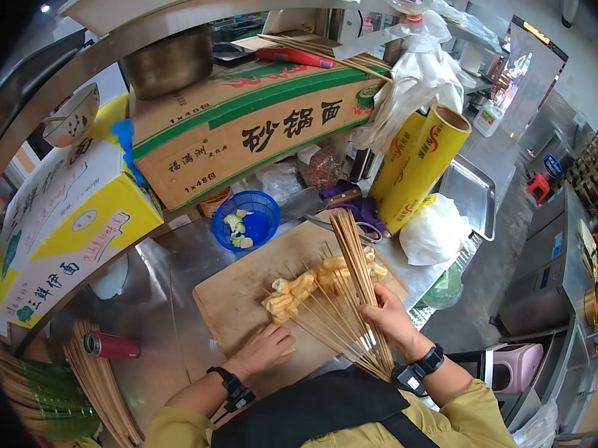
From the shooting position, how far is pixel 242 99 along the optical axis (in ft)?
0.889

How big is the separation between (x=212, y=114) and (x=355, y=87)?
254 millimetres

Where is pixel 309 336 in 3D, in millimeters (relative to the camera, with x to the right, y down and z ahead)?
(22, 263, 493)

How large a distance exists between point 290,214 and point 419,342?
0.480 m

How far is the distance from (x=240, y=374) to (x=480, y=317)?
1880 mm

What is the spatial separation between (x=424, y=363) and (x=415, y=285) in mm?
347

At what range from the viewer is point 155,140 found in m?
0.234

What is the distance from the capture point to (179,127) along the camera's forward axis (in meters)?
0.243

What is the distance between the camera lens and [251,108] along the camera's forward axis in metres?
0.271

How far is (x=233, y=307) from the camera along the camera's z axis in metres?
0.521

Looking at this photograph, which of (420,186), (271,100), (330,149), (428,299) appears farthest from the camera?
(428,299)

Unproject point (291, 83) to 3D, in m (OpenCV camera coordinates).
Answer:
(-0.014, -0.207, 0.294)

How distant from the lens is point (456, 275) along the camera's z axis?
1.113 metres

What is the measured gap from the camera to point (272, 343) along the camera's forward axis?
1.414 ft

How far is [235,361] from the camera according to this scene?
39.0cm

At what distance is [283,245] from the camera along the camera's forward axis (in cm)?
59.2

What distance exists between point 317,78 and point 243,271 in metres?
0.460

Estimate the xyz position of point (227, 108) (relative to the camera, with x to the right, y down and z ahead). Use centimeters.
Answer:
(-9.3, -14.8, 25.9)

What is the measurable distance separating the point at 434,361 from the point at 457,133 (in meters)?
0.384

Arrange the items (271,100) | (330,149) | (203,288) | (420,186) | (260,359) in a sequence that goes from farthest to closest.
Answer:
1. (330,149)
2. (203,288)
3. (420,186)
4. (260,359)
5. (271,100)

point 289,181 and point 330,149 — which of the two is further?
point 289,181

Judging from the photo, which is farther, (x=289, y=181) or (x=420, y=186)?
(x=289, y=181)

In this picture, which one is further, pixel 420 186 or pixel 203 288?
pixel 203 288
